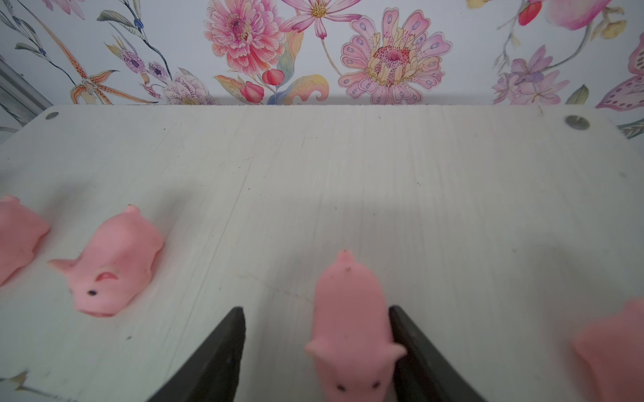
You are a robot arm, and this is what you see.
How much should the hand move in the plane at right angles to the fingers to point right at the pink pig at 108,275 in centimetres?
left by 9.4, then up by 1.1
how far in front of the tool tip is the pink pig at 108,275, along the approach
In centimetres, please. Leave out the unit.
1.2
